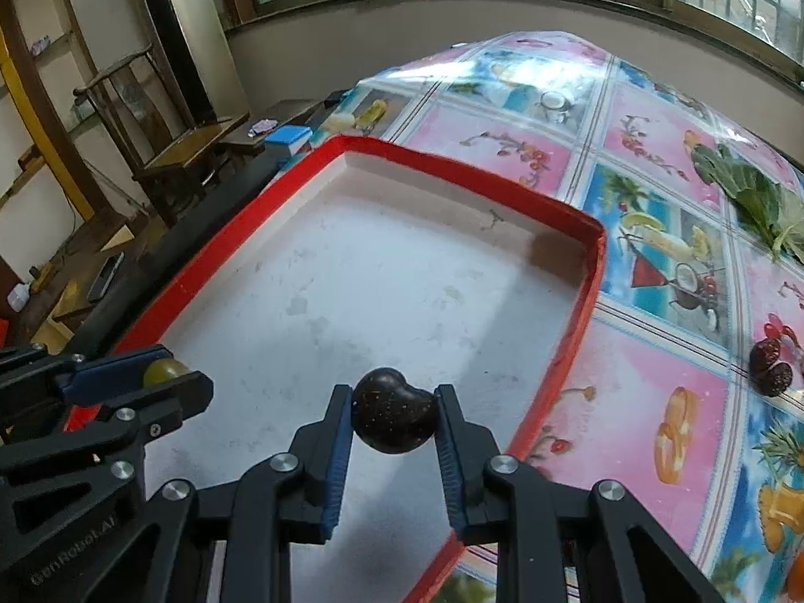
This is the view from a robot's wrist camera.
<question>A cursor meant for the grape seen at x=164, y=372 was placed on the dark brown heart-shaped fruit seen at x=394, y=419 by mistake. Which direction, as seen in this photo, corrects it: left or right?</question>
<answer>Left.</answer>
<question>Counting the dark brown heart-shaped fruit seen at x=394, y=419 and the grape seen at x=164, y=372, how many lie further right in the image than the grape seen at x=164, y=372: one or none?</question>
<answer>One.</answer>
